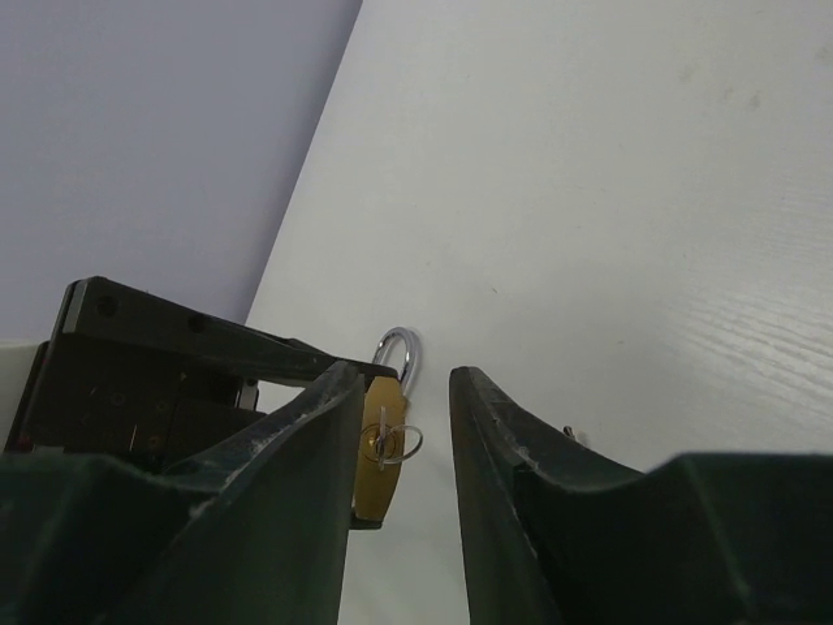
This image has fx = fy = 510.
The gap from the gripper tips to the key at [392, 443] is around 37 millimetres.
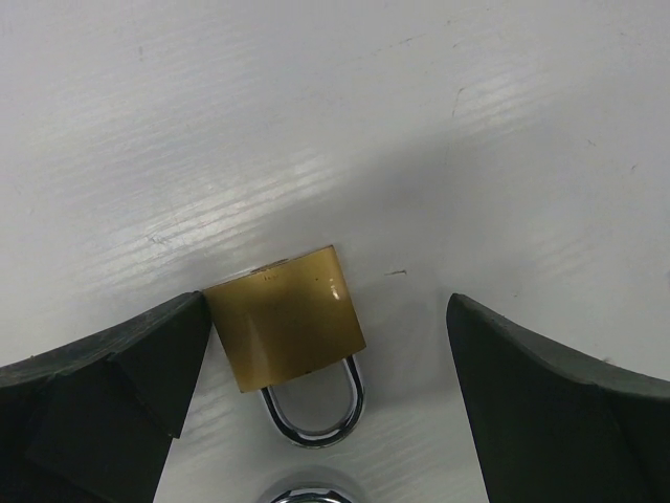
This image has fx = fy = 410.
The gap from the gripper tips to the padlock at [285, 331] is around 19 millimetres.
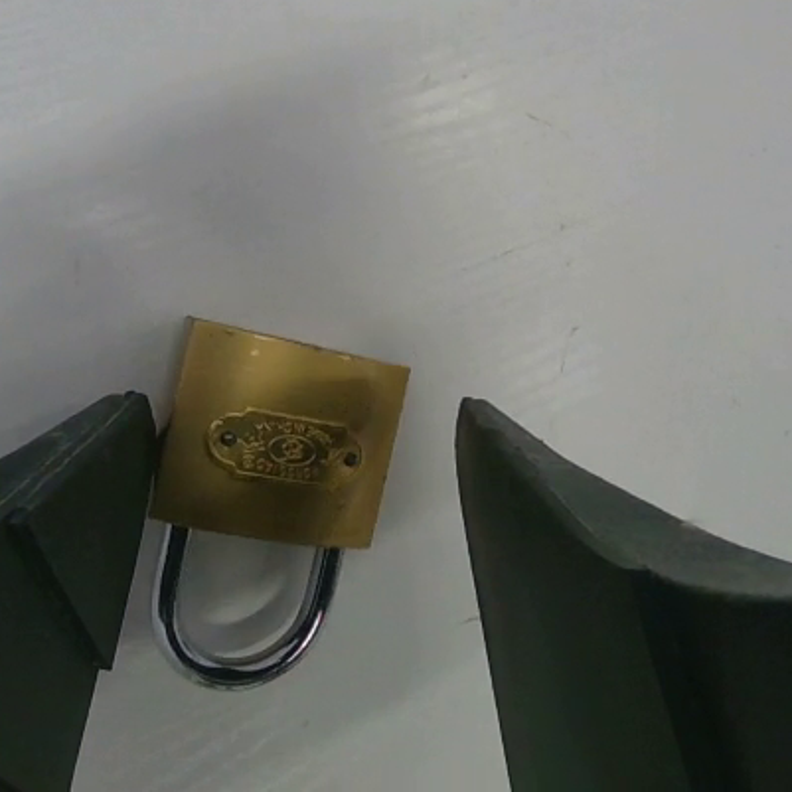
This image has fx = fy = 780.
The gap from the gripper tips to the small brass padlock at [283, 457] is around 12 millimetres.
